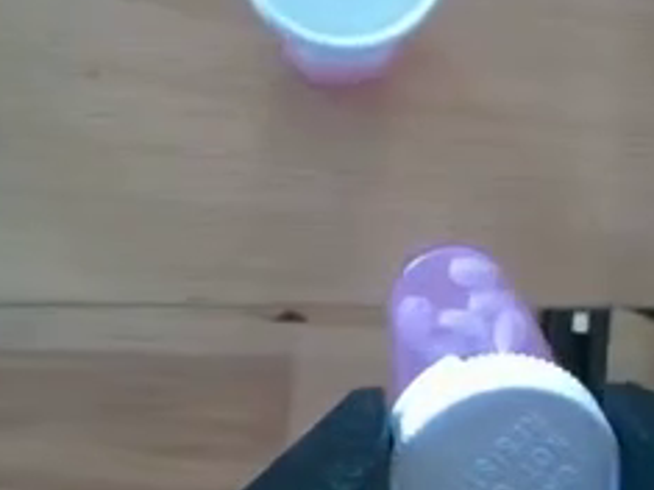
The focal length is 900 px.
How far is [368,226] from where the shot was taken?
17.5cm

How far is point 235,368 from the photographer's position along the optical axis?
1.087 feet

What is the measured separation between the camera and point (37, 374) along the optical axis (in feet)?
1.082

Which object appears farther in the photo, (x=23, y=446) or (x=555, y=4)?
(x=23, y=446)

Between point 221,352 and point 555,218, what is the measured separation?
18.2 cm

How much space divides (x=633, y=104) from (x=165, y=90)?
0.090 m

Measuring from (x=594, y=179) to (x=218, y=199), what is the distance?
2.87 inches

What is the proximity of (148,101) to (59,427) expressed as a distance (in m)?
0.192

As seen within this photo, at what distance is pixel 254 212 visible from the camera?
0.175 meters

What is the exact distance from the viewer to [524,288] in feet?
0.576

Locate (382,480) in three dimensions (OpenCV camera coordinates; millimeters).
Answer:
(5, 22, 84)

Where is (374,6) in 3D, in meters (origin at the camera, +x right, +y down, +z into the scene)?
(0.006, -0.029, 0.113)

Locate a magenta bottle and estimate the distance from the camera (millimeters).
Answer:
[485,427], 93 millimeters

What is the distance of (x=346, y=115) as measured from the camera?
0.174 m

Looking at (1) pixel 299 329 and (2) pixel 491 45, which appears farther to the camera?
(1) pixel 299 329

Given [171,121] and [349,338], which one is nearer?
[171,121]

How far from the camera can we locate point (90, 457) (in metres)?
0.331

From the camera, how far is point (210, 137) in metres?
0.174
